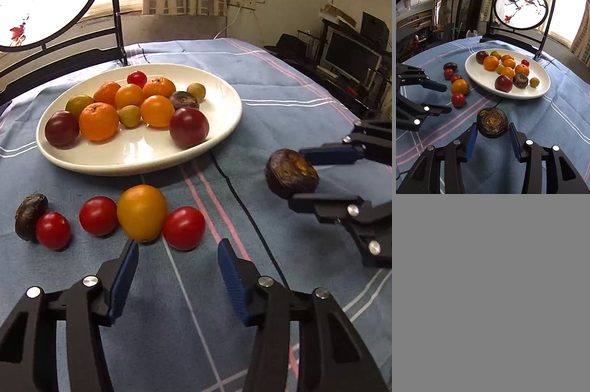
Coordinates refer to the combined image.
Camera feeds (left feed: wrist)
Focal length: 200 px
Q1. How wide is the red tomato at column 184, row 228, for grasping purposes in cm?
A1. 2.7 cm

Q2. Please tell me the depth of the blue striped cloth at column 276, row 89 as seen from the camera. [cm]
A2. 31.2 cm

Q3. how far the red tomato at column 184, row 228 from the dark brown wrinkled fruit at column 291, row 173
[cm]
A3. 8.2 cm

Q4. Depth reading at the dark brown wrinkled fruit at column 291, row 173 in cm?
A4. 12.0 cm

Q5. What's the depth of the yellow-orange fruit at column 142, row 217 in this frame in cm?
A5. 12.8 cm

